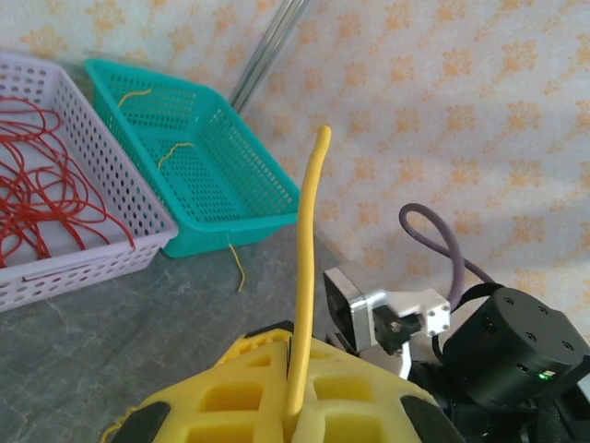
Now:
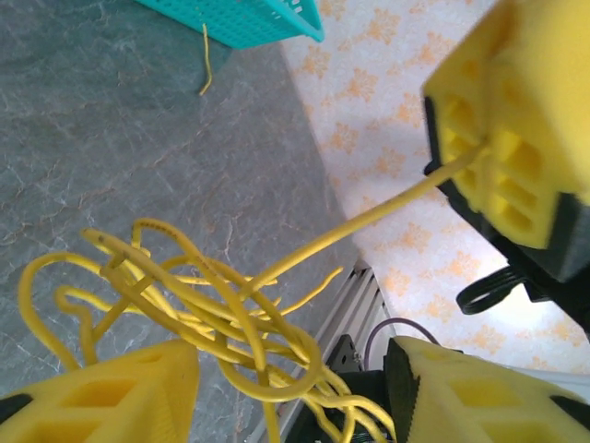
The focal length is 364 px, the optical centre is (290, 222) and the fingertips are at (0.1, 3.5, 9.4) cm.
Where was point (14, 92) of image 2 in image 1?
[132, 353]
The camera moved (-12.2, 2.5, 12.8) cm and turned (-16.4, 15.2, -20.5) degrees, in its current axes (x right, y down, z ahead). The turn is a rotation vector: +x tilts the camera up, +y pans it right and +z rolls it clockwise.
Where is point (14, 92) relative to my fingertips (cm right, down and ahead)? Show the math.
Match in image 1: (132, 353)
Lens distortion: small
With the camera's turn undone = (132, 353) rotated by (16.4, -15.2, 20.5) degrees = (-14, 169)
Disparity in y = 169 − 92 = 77 px
Pixels from centre = 169 − 222 = -53 px
Depth = (focal length × move down − pixels from centre × move ahead) / disparity = (364 × 2.5 − (-53) × 12.8) / 77 = (910 − (-678.4)) / 77 = 1588.4 / 77 = 20.6 cm
Right of the camera ≈ -15.8 cm
Down from the camera ≈ -7.4 cm
From the fingertips = (right, down, depth) − fingertips = (-15.8, -7.4, 20.6) − (0.1, 3.5, 9.4) = (-15.9, -10.9, 11.2) cm
Would the fingertips close on that exact spot? no
